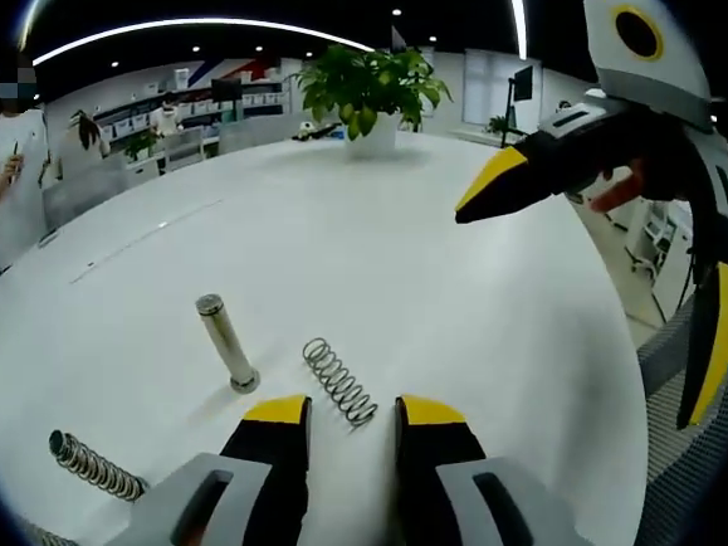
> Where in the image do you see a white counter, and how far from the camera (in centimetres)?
column 376, row 250, 25 centimetres
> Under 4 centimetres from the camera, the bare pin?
no
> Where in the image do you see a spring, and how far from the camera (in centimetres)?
column 341, row 381, 13 centimetres
